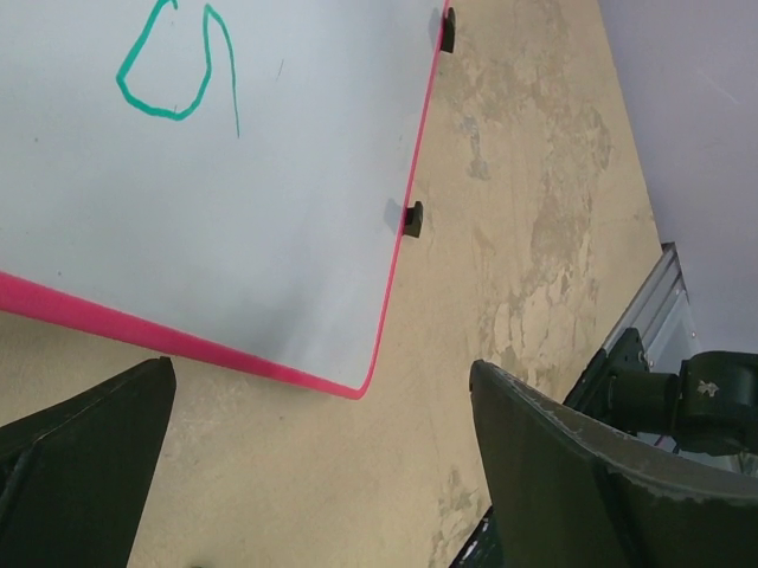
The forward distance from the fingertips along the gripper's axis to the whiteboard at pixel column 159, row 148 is 0.5 in.
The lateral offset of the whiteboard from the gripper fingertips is 1.2 in to the left.
